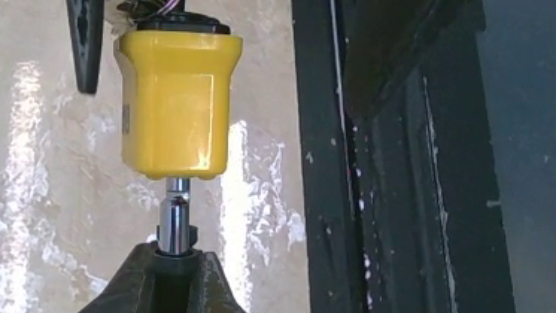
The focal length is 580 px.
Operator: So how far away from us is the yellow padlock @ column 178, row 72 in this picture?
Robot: Approximately 0.135 m.
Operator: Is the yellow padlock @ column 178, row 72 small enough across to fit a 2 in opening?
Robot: Yes.
